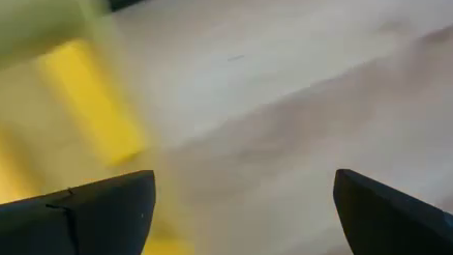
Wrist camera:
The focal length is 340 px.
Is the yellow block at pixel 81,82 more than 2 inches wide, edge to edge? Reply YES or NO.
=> NO
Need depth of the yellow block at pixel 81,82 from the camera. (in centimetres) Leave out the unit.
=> 19.5
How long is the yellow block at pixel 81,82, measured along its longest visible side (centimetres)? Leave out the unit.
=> 7.5
